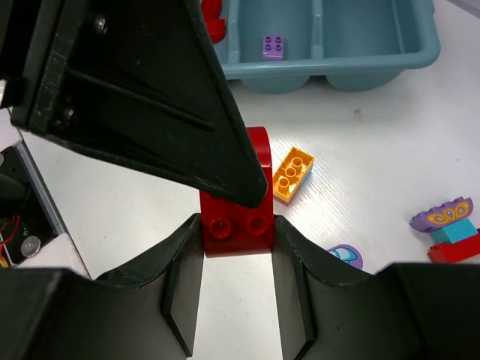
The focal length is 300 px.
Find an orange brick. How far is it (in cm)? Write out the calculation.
Location: (292, 175)
Edges: (278, 167), (302, 182)
Span in the image = √((302 − 278)² + (182 − 167)²) = 28 px
True span ≈ 3.4 cm
Distance = focal length × true span ÷ span in the image = 300 × 3.4 ÷ 28 = 36.4 cm
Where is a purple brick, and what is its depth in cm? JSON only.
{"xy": [274, 46], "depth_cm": 46.1}
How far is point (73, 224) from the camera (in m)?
0.430
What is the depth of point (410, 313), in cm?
3.1
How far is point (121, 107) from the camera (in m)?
0.100
